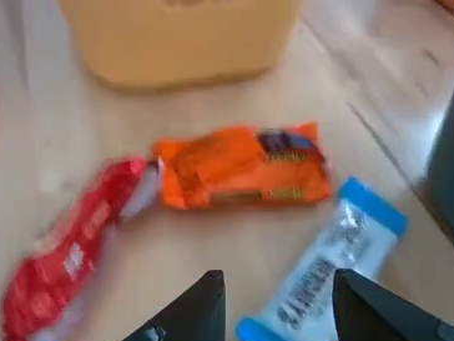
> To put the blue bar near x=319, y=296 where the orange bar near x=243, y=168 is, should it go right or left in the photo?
Left
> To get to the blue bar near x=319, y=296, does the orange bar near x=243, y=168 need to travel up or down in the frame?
Down
